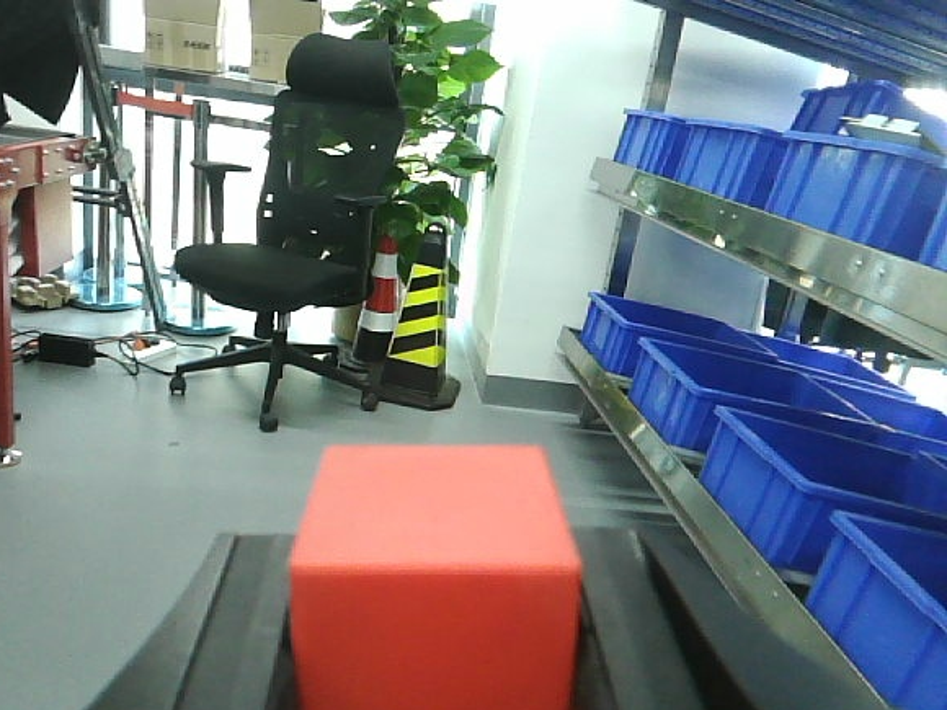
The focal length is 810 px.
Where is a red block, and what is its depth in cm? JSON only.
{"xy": [436, 563], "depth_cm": 8.3}
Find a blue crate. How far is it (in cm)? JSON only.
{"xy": [875, 596], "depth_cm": 114.0}
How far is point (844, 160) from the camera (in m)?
1.328
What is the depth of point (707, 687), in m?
0.080
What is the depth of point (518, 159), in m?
2.690
